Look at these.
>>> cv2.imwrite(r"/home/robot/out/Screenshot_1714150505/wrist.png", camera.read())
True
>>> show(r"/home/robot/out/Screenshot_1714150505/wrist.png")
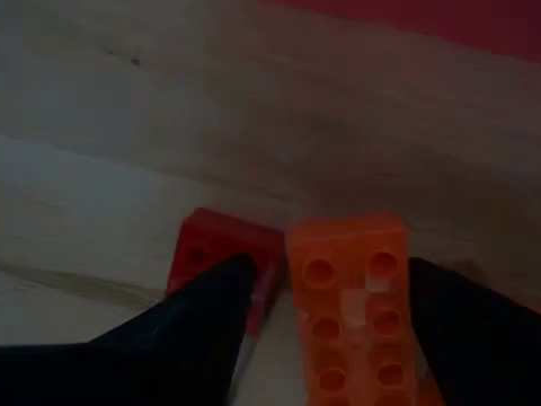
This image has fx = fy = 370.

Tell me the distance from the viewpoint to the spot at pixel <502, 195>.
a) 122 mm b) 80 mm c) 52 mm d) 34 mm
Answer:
a
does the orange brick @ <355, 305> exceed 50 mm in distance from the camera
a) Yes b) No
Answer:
a
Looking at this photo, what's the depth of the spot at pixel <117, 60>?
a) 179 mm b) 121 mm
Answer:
b
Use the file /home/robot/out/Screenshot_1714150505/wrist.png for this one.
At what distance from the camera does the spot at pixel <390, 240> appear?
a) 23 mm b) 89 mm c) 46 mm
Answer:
b
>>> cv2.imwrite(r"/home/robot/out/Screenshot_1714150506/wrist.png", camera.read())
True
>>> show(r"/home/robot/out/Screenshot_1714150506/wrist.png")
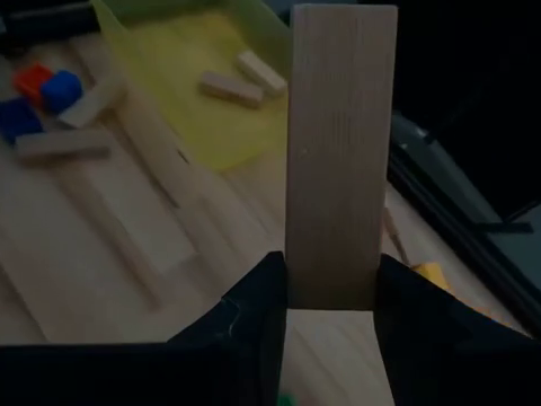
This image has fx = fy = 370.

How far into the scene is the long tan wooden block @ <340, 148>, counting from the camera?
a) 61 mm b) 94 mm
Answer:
b
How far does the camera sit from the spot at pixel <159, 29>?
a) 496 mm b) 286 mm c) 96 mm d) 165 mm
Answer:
a
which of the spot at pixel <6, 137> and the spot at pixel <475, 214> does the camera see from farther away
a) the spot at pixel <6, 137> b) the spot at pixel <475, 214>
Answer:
b
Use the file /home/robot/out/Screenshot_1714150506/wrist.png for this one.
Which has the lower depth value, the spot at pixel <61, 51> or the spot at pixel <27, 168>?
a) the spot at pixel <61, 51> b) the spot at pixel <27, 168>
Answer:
b
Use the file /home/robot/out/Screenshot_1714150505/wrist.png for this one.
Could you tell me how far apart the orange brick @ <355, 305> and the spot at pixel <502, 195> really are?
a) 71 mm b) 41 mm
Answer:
a
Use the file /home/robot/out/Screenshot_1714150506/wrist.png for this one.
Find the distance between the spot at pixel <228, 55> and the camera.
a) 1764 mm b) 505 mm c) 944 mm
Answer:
b
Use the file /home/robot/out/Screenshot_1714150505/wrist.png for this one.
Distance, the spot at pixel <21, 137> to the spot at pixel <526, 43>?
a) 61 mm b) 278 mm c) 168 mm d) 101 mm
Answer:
c
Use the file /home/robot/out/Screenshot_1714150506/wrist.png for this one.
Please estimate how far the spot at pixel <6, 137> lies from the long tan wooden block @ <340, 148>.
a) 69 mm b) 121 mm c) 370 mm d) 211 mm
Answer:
c
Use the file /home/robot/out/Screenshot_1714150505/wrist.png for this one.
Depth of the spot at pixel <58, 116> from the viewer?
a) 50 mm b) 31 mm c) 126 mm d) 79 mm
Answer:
c
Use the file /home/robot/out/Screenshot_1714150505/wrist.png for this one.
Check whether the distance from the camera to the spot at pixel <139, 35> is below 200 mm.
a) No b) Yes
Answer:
b
